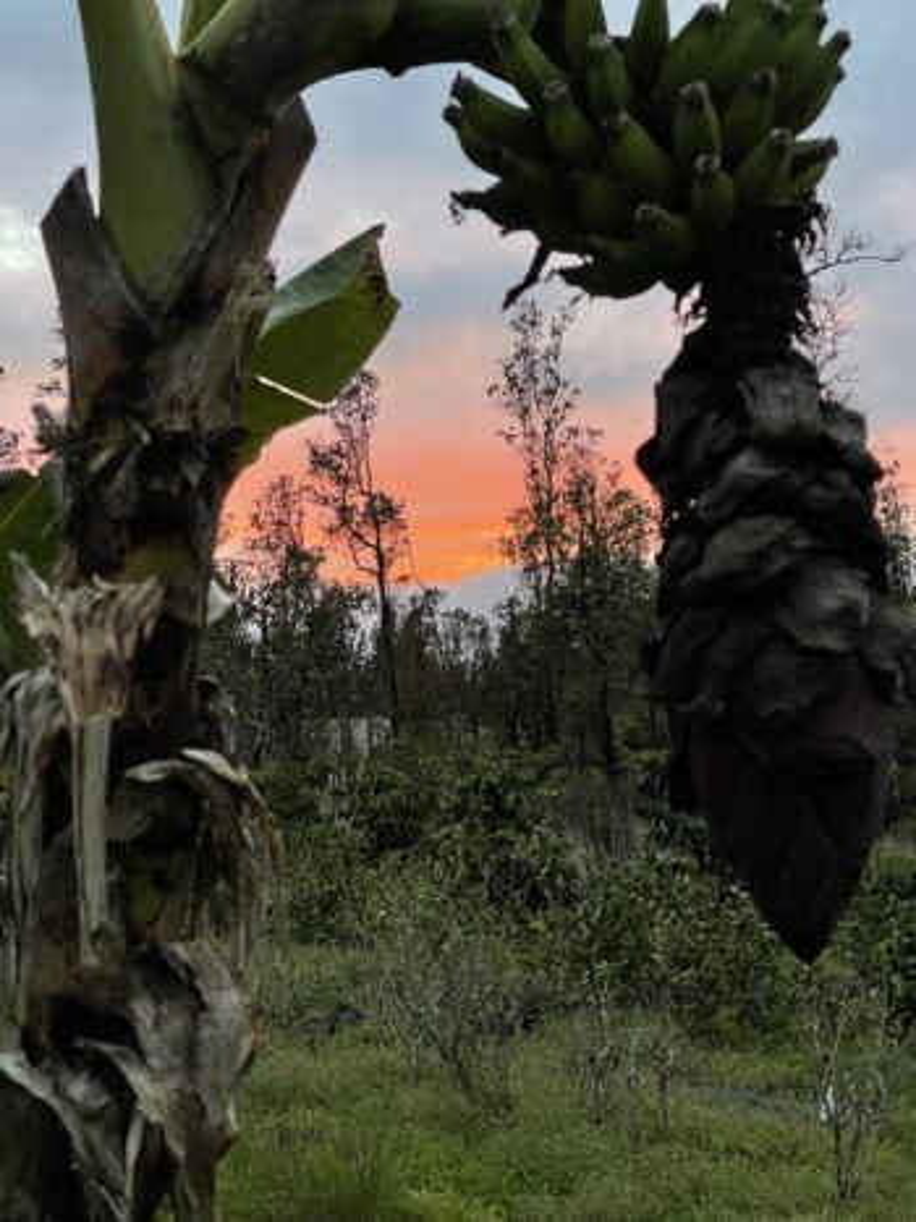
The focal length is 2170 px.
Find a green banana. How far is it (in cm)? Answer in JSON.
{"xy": [524, 61], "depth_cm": 192.3}
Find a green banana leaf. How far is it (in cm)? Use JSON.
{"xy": [315, 338], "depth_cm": 242.3}
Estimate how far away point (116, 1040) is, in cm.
201.7
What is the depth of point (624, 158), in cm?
188.3
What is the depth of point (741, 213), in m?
1.873
